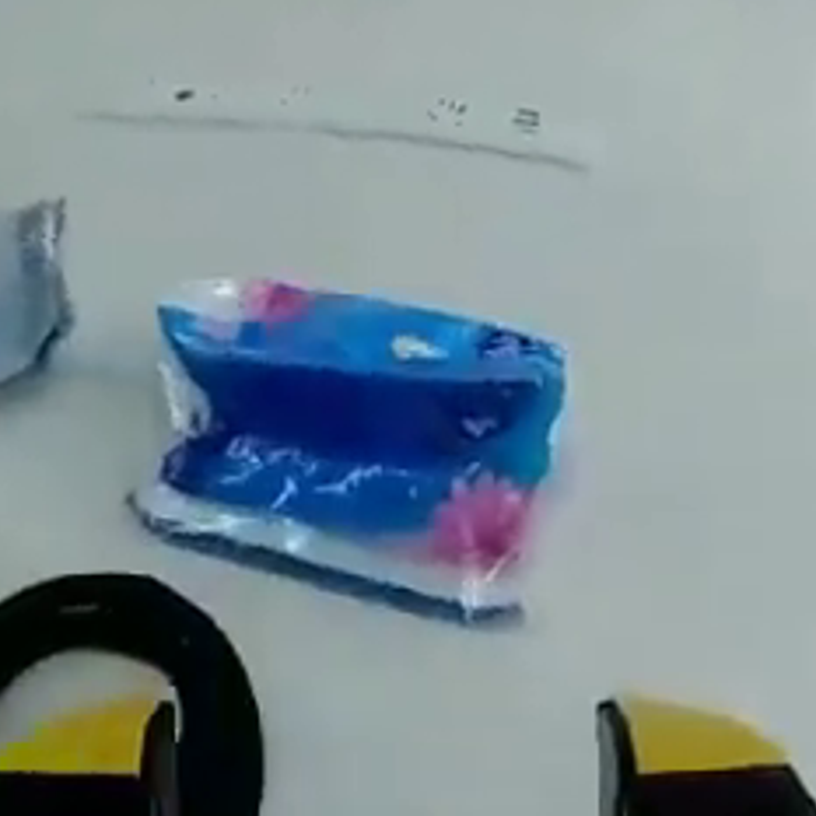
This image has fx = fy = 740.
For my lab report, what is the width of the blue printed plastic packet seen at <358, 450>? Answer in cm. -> Something like 11.9 centimeters.
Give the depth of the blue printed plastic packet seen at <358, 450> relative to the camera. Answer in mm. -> Its depth is about 230 millimeters.
